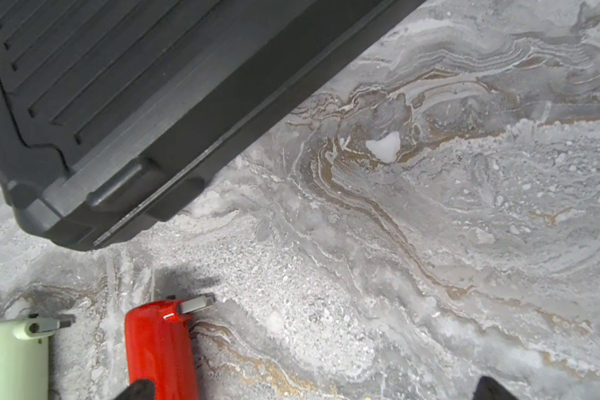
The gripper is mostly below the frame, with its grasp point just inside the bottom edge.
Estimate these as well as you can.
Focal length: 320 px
The axial distance from the jaws to the black case at pixel column 145, row 44 is 4.9 inches.
Measured left/right from the fingertips, the black case at pixel column 145, row 44 sits 3.6 inches to the left.
Seen from the wrist camera, the black case at pixel column 145, row 44 sits off the gripper axis vertically, at 3.4 inches up.
